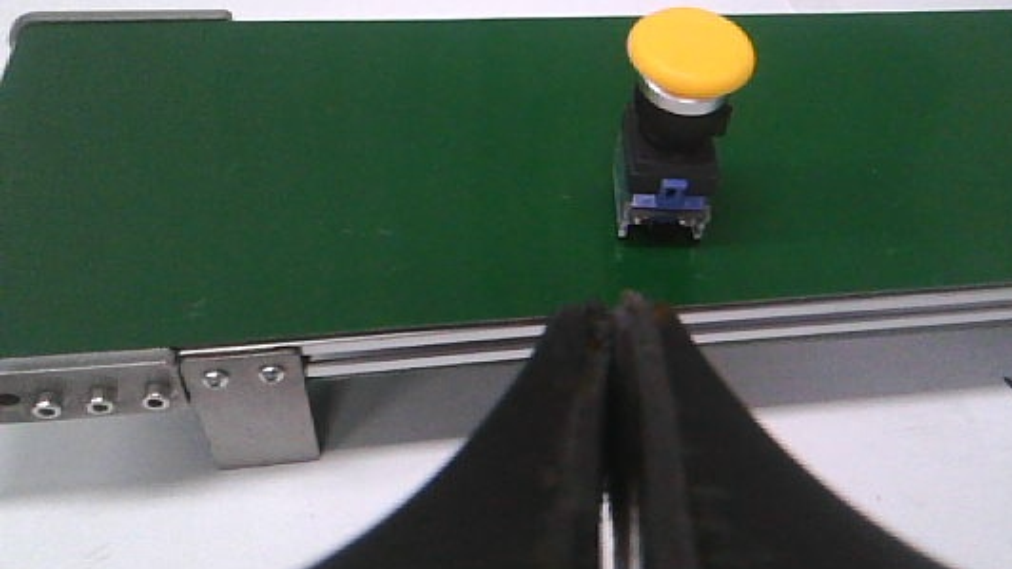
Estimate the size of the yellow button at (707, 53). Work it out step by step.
True size: about 3.7 cm
Edges: (628, 53), (754, 53)
Size in pixels = 754 - 628 = 126 px
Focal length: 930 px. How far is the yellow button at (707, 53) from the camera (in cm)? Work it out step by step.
Depth = focal length * true size / size in pixels = 930 * 3.7 / 126 = 27.3 cm
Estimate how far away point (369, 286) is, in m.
0.295
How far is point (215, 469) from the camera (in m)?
0.320
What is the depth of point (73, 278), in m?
0.284
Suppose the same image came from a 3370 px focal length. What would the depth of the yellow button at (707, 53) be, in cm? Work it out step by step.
Depth = focal length * true size / size in pixels = 3370 * 3.7 / 126 = 99.0 cm
